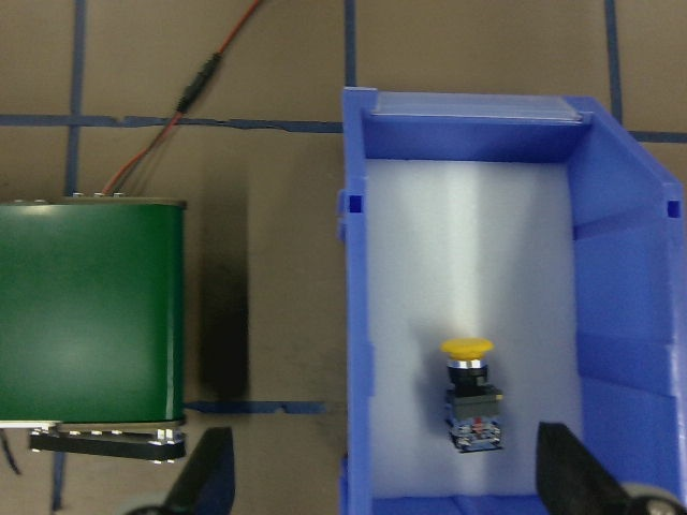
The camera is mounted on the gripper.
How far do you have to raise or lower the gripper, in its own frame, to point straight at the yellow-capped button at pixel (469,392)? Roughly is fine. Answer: Down 6 centimeters.
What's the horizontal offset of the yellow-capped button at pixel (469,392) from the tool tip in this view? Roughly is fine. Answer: Right 8 centimeters.
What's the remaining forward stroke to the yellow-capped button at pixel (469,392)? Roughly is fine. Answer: Around 20 centimeters.
